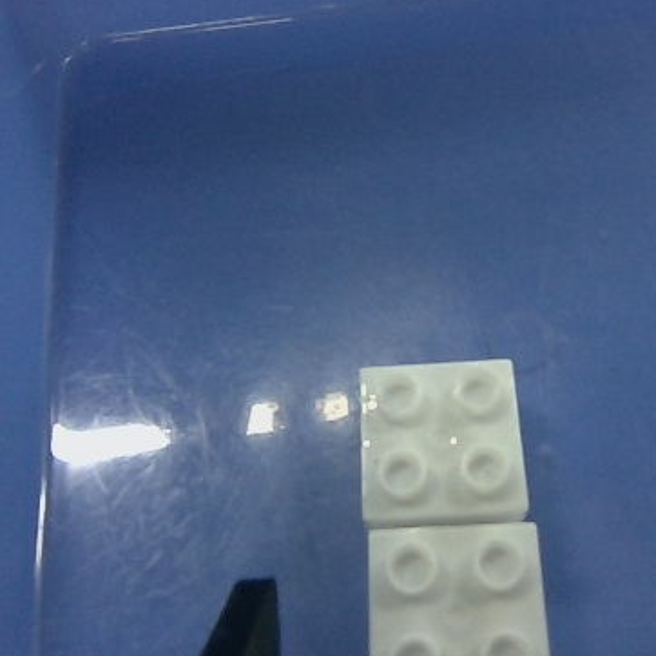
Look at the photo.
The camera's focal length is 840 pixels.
Input: How long is a straight line from the fingertips to the block at pixel 459,640, in centimetres? Answer in a sentence.
Output: The block at pixel 459,640 lies roughly 1.1 cm from the fingertips.
